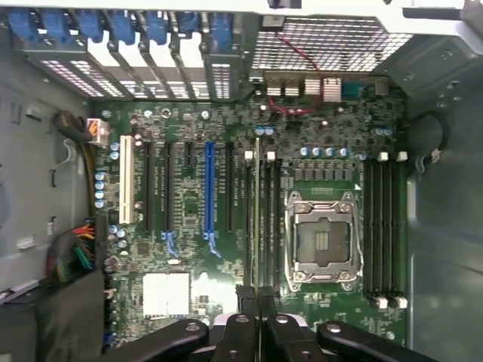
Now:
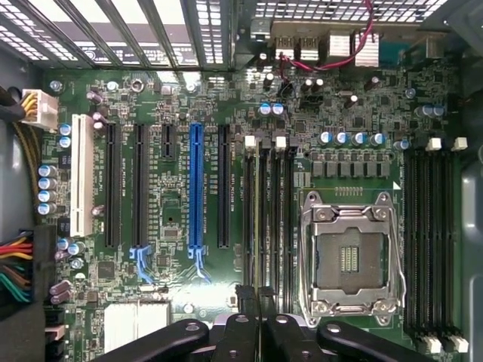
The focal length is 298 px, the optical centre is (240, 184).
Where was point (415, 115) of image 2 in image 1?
[371, 134]
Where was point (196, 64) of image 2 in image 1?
[209, 97]
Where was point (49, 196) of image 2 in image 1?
[103, 194]
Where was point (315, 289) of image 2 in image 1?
[296, 263]
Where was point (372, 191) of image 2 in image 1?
[339, 191]
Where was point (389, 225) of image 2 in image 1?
[351, 216]
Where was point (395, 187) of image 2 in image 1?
[356, 188]
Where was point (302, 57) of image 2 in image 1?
[286, 93]
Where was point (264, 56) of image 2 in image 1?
[259, 93]
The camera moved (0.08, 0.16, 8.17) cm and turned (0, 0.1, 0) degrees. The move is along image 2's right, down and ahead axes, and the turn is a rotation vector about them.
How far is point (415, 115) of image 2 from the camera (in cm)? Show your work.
Match in image 1: (371, 134)
Lens distortion: small
With the camera's turn undone = (371, 134) rotated by (0, -0.1, 0) degrees = (370, 134)
Disparity in x = 370 - 415 = -45 px
Pixels from centre = 370 - 240 = 130 px
Depth = (focal length × move right - pixels from centre × move ahead) / disparity = (298 × 0.08 - 130 × 8.17) / (-45) = (23.84 - 1062.1) / (-45) = -1038.26 / (-45) = 23.1 cm
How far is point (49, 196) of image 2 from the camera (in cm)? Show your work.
Match in image 1: (103, 194)
Lens distortion: small
With the camera's turn undone = (103, 194) rotated by (0, -0.1, 0) degrees = (102, 194)
Disparity in x = 102 - 49 = 53 px
Pixels from centre = 102 - 240 = -138 px
Depth = (focal length × move right - pixels from centre × move ahead) / disparity = (298 × 0.08 - (-138) × 8.17) / 53 = (23.84 - (-1127.46)) / 53 = 1151.3 / 53 = 21.7 cm
